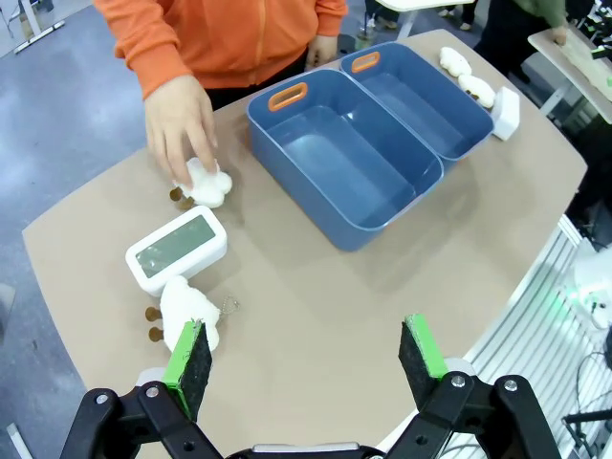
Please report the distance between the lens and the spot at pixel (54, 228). It's 465 millimeters away.
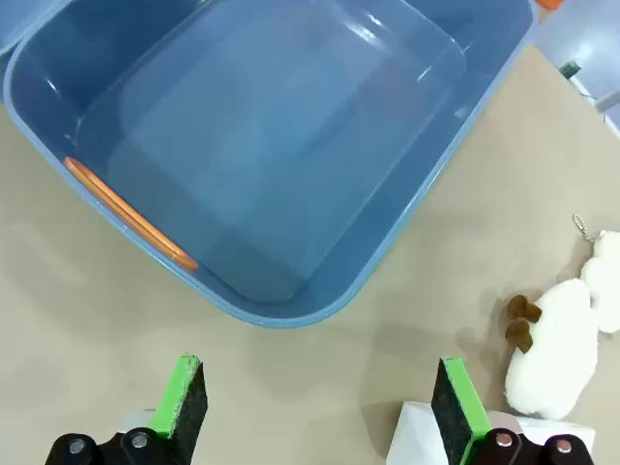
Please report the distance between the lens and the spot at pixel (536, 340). It's 245 millimeters away.
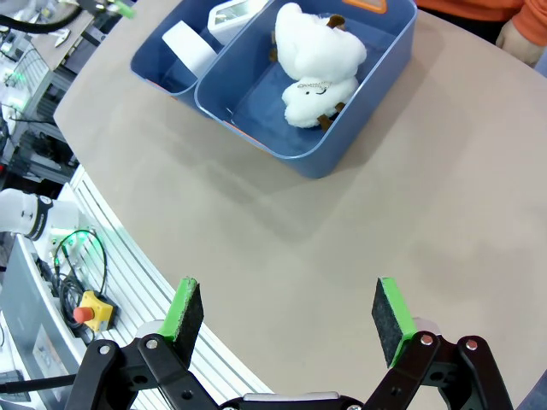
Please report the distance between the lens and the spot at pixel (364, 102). It's 338 millimeters away.
